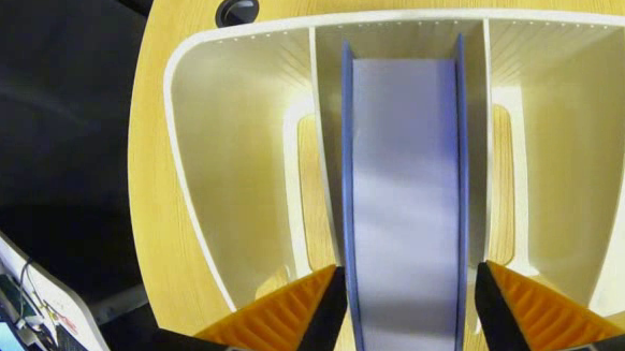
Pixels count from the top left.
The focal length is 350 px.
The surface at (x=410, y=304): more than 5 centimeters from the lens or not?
yep
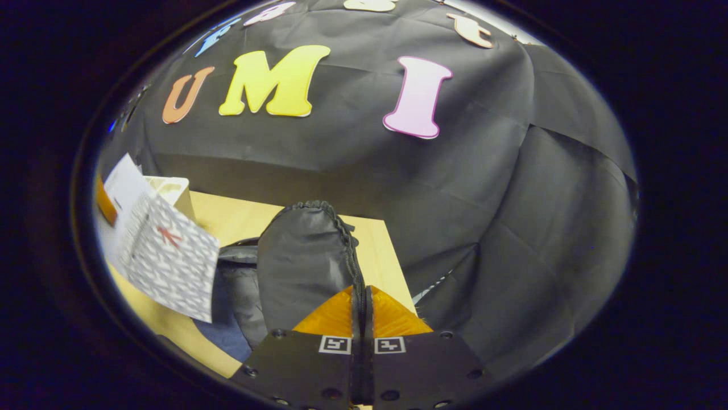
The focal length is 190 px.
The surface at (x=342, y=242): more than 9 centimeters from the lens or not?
yep
